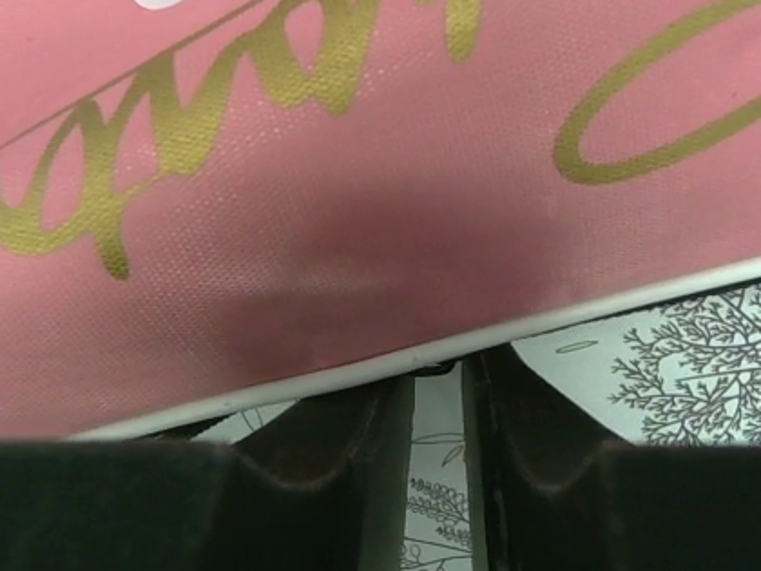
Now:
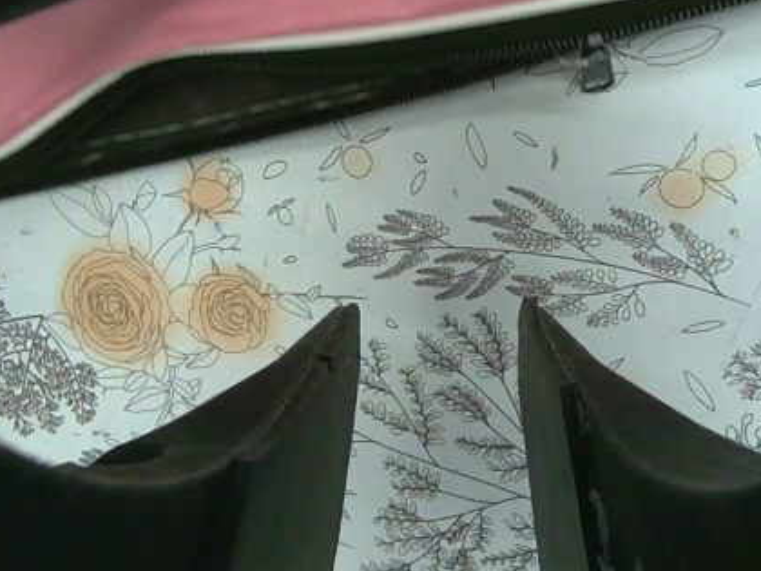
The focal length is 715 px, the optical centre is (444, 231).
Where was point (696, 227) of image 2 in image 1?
hidden
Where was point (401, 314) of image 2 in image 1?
out of view
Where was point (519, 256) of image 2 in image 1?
hidden
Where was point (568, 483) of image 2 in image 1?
on the gripper
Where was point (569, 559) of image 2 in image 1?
on the gripper
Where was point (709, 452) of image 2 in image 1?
on the gripper
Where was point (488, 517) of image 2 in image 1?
out of view
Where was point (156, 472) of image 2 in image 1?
on the gripper
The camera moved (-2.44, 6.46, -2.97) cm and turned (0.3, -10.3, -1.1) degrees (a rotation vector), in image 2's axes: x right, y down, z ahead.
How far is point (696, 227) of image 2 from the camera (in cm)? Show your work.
Same point in image 1: hidden, so can't triangulate
Estimated depth ≈ 18.8 cm
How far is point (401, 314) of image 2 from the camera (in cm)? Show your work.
Same point in image 1: out of view, so can't triangulate
Estimated depth ≈ 21.1 cm
